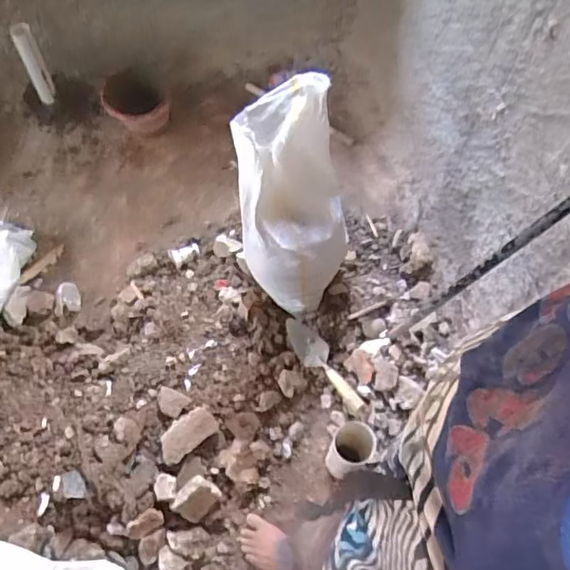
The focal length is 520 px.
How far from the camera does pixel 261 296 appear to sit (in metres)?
1.458

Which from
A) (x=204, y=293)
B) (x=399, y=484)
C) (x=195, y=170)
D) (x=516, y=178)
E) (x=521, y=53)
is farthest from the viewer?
(x=195, y=170)

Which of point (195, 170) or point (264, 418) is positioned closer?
point (264, 418)

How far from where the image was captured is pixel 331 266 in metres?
1.357

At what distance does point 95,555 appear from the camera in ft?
3.607

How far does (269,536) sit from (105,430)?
456 mm

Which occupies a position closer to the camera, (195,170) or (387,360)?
(387,360)

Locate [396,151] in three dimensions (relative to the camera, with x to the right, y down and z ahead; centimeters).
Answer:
(35.1, -41.7, 163.0)

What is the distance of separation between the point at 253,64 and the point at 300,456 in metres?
1.338

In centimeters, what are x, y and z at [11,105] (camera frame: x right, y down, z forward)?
(-87.1, -57.3, 165.6)

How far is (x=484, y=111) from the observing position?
45.72 inches

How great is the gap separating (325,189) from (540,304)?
1016mm

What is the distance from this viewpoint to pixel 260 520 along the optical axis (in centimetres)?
123.8

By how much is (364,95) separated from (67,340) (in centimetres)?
119.1

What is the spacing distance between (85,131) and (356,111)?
2.929 ft

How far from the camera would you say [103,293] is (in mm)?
1506

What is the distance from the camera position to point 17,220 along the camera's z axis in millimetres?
1550

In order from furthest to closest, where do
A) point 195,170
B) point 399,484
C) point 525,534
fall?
point 195,170 → point 399,484 → point 525,534

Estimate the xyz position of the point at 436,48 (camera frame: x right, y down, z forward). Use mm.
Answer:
(370, -575, 1267)

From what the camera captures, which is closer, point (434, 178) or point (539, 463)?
point (539, 463)

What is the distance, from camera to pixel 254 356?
1.395 meters

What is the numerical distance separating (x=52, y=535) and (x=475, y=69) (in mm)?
1367

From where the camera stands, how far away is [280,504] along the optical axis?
4.130 ft
